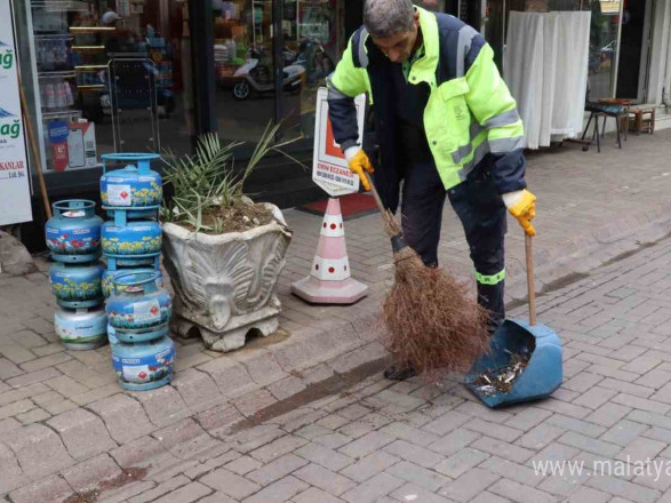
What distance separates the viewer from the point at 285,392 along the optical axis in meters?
4.45

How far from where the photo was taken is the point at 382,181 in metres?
4.57

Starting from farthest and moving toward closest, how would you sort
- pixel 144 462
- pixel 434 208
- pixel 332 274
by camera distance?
pixel 332 274 → pixel 434 208 → pixel 144 462

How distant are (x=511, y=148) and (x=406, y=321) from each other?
1031 mm

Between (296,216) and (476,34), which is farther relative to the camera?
(296,216)

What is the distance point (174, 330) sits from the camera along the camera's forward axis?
4820 mm

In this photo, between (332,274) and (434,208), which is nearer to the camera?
(434,208)

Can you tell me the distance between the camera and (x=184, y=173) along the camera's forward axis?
15.7 feet

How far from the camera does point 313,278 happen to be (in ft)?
18.0

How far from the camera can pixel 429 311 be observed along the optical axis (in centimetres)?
406

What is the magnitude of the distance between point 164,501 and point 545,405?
203cm

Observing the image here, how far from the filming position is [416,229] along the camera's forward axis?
4481 millimetres

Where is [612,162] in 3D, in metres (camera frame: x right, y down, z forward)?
(3.85, -1.23, 11.00)

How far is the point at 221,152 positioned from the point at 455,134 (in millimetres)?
1653

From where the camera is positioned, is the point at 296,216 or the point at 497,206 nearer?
the point at 497,206

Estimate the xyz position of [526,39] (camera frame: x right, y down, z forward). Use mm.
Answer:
(2544, -2826, 10525)

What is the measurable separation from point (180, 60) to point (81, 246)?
363 centimetres

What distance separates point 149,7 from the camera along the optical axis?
715 centimetres

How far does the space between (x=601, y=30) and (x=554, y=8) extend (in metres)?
2.01

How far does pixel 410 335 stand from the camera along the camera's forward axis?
4.13m

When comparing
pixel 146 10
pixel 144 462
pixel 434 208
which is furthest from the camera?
pixel 146 10

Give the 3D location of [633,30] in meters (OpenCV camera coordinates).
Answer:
(5.56, -4.13, 14.73)

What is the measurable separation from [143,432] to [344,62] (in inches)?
87.3
